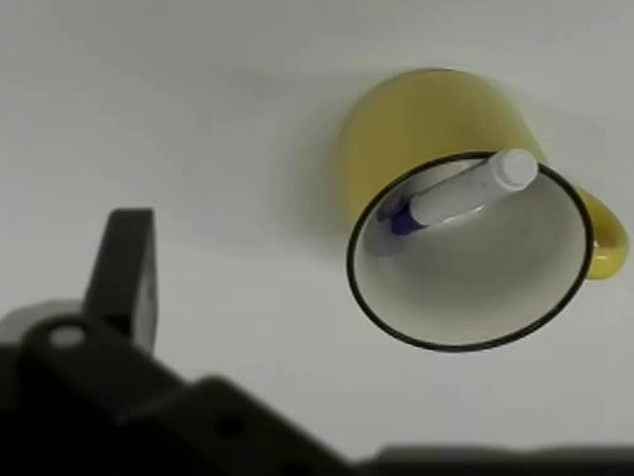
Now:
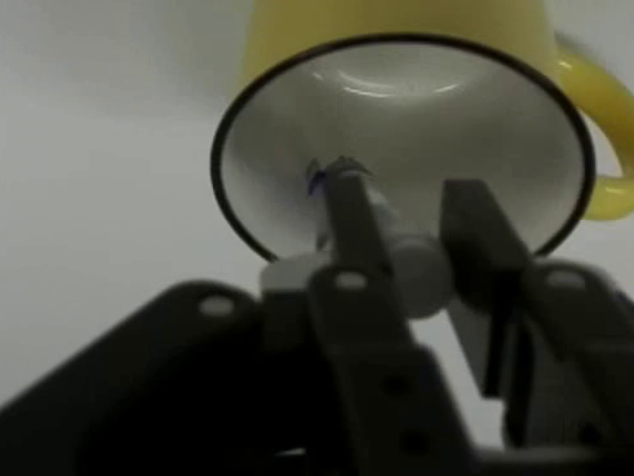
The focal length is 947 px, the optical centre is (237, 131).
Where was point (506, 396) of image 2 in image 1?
on the gripper
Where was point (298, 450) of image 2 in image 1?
on the gripper
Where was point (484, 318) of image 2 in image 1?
on the gripper
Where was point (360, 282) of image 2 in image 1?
on the gripper
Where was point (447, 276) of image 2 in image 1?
on the gripper
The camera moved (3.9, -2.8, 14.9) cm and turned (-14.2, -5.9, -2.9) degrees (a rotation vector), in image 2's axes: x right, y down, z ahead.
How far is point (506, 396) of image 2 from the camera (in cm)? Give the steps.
Match in image 1: it moves with the camera, so can't triangulate
Depth ≈ 13.5 cm
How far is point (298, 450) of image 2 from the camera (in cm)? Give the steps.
Match in image 1: it moves with the camera, so can't triangulate
Depth ≈ 12.6 cm
